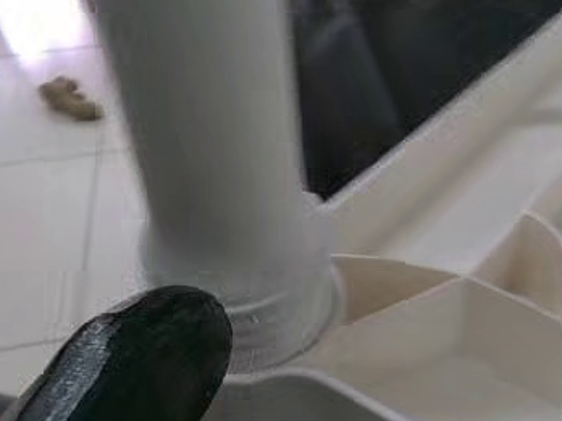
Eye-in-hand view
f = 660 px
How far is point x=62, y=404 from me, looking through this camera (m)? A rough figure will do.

0.06 m

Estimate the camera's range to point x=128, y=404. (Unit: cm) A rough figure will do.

7 cm

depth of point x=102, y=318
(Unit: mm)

91 mm

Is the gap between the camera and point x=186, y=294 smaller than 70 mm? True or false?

false

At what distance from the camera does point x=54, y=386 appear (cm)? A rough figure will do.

7 cm

